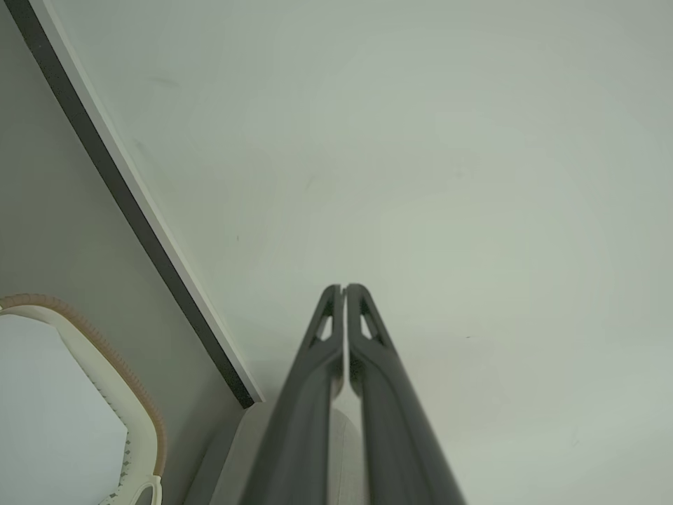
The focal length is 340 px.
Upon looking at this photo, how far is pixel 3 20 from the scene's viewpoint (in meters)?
0.49

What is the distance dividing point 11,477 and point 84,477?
0.08m

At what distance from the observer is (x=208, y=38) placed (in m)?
0.51

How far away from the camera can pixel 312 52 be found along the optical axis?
50.3 cm

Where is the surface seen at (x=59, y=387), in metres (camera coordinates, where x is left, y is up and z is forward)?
(0.320, -0.156, 0.377)

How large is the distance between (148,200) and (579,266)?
0.81 meters

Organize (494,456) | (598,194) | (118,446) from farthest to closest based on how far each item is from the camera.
(494,456) → (598,194) → (118,446)

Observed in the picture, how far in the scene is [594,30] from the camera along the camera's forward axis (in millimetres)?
456

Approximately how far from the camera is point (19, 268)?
45.4 centimetres

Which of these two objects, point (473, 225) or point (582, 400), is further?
point (582, 400)

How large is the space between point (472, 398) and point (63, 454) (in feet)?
2.60

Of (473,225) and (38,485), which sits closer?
(38,485)

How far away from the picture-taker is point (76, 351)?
1.278 ft

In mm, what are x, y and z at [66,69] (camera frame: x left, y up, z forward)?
(423, 288, 530)

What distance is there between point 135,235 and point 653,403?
1211 millimetres

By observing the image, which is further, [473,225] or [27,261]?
[473,225]

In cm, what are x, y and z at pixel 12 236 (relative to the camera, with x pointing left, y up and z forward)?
(44.4, 2.3, 45.3)

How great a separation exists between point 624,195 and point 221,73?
2.211ft

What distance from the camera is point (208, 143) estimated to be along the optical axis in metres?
0.58

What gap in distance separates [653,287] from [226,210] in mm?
816

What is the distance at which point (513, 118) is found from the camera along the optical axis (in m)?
0.52

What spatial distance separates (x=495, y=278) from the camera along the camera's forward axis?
0.65 m

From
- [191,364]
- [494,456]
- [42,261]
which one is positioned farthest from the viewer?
[494,456]
